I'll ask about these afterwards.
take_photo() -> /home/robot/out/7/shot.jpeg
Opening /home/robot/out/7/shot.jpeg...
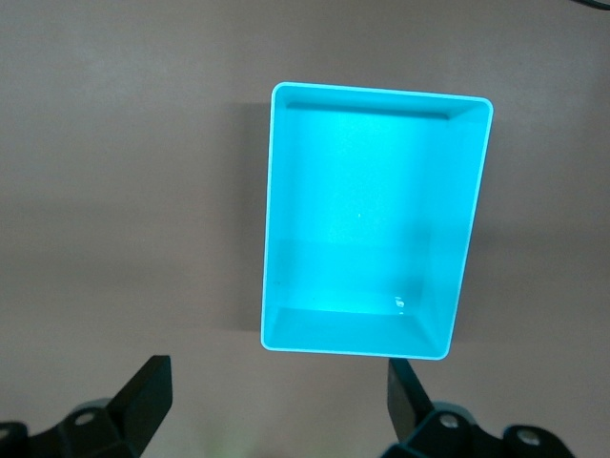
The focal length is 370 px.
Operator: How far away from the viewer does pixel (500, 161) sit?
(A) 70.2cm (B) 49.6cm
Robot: (B) 49.6cm
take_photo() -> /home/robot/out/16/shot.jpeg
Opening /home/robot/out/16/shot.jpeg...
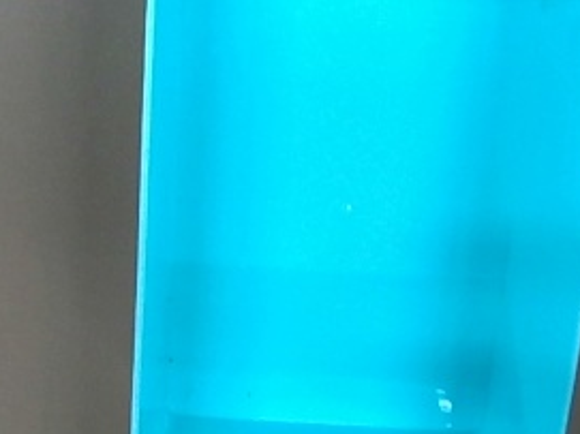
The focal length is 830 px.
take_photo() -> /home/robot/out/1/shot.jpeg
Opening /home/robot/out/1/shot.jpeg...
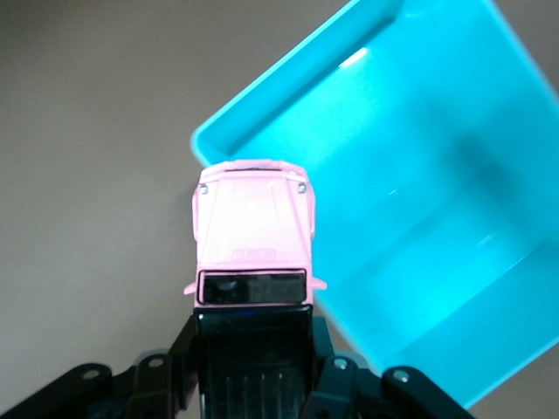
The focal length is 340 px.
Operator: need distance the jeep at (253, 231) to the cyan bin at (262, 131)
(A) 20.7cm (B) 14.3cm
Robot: (A) 20.7cm
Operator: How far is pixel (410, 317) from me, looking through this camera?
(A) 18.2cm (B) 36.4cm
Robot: (B) 36.4cm
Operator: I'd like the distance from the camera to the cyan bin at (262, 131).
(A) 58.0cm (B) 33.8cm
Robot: (B) 33.8cm
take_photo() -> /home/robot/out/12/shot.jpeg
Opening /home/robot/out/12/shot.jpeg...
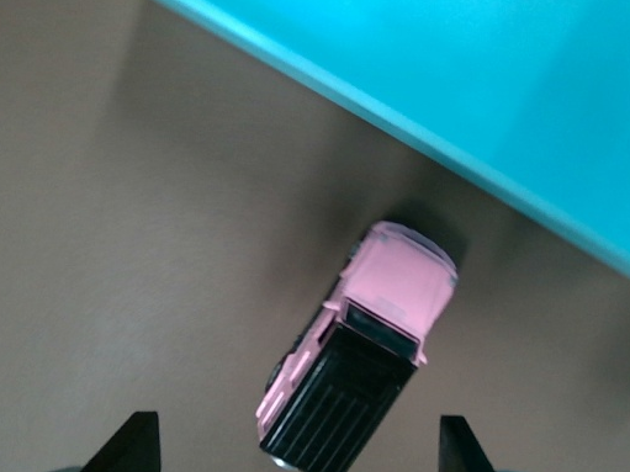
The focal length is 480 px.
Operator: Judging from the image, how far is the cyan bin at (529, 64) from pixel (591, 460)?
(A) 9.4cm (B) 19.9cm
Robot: (B) 19.9cm
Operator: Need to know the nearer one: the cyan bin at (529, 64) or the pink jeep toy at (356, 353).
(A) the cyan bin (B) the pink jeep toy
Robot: (B) the pink jeep toy
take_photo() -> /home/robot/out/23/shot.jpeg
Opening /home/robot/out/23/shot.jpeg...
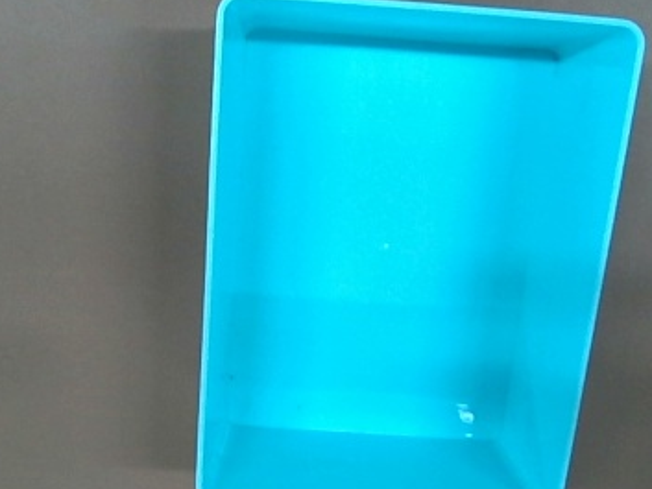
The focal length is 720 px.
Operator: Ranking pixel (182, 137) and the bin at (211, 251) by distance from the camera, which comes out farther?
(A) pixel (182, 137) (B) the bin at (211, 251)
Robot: (A) pixel (182, 137)
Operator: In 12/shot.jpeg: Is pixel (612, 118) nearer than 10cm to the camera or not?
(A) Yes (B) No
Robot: (B) No
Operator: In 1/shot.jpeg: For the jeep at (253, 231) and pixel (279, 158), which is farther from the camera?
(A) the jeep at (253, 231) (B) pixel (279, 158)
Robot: (B) pixel (279, 158)
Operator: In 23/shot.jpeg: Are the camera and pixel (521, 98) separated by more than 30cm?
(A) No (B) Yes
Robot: (B) Yes
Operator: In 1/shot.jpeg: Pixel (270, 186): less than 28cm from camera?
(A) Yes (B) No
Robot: (A) Yes
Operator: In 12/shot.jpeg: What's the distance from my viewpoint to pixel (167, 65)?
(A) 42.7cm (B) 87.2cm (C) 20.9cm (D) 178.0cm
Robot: (C) 20.9cm
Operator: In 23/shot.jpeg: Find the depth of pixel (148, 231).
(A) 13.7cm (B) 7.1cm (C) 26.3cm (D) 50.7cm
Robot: (D) 50.7cm
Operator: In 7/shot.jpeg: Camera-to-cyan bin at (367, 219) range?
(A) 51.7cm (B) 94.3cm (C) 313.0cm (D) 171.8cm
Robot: (A) 51.7cm
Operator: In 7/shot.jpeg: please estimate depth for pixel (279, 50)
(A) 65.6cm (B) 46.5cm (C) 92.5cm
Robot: (B) 46.5cm
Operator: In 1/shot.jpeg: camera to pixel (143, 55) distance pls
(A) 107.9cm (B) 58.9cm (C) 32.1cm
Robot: (C) 32.1cm
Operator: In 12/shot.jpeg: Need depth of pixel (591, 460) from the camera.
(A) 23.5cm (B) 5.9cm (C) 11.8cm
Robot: (A) 23.5cm
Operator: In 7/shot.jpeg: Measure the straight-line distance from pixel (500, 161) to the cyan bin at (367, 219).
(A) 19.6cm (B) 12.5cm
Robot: (A) 19.6cm
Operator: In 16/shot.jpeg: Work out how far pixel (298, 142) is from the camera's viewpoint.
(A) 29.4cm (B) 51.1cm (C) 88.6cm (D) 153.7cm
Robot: (B) 51.1cm
